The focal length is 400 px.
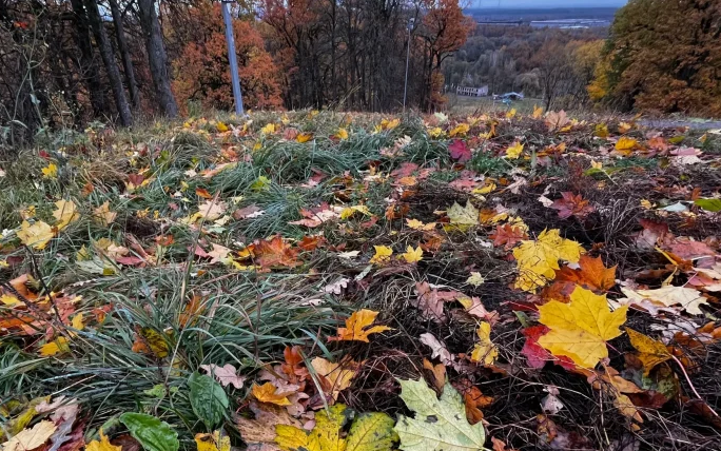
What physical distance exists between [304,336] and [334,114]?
3945 millimetres

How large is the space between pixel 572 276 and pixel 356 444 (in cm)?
85

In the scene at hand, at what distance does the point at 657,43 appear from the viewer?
55.5 feet

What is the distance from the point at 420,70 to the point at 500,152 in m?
26.9

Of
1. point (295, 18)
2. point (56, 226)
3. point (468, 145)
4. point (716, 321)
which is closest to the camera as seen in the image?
point (716, 321)

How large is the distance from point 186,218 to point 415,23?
82.3ft

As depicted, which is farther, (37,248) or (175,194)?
(175,194)

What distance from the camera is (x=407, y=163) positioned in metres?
2.77

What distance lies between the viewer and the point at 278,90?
908 inches

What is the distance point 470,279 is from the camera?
4.44 feet

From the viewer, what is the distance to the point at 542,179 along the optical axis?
7.75 feet

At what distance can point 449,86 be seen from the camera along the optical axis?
40.2 metres

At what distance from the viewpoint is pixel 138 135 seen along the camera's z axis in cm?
403

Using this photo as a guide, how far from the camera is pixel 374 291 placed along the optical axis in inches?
53.1

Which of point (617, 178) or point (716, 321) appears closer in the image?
point (716, 321)

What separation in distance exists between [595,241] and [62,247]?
7.80 feet

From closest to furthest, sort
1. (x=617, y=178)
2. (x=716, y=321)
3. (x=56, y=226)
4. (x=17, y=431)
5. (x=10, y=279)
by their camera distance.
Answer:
(x=17, y=431), (x=716, y=321), (x=10, y=279), (x=56, y=226), (x=617, y=178)

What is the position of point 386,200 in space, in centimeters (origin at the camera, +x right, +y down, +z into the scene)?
(12, -12, 221)

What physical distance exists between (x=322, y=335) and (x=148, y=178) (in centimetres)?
211

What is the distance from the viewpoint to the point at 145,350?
1006mm

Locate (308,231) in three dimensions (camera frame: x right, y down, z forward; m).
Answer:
(-0.27, 0.04, 2.00)

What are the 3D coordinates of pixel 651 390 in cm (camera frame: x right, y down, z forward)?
(62, 36, 91)

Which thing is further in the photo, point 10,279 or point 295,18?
point 295,18
